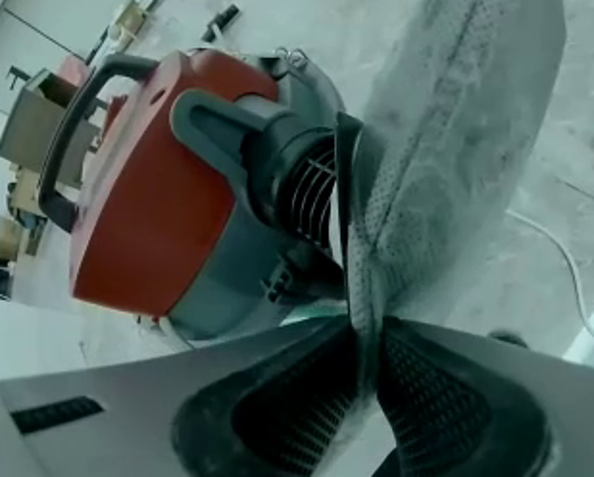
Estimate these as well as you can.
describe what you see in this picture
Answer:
A gripper with black ribbed fingers holds a flat pale fabric bag beside a red and grey machine on a light floor, with boxes and clutter behind.
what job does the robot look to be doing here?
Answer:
handling a vacuum cleaner's dust bag
How much larger is the depth of pixel (x=297, y=10) than that of pixel (x=225, y=233) in millimetres?
Answer:
Around 760mm deeper.
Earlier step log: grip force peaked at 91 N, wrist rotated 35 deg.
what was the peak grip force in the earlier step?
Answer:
The grip force peaked at 91 N.
Say the depth of the round red vacuum cleaner at (x=143, y=191). Answer in millimetres.
Answer:
Around 142mm.
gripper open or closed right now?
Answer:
closed on the fabric piece
How far does pixel (x=543, y=189) lie from the point of view of this shot in millimetres?
Answer:
339mm or so.
Work out how far pixel (x=241, y=122) is from the camera's viewpoint. Answer in millimetres.
Answer:
Pixel (x=241, y=122) sits about 133mm away.
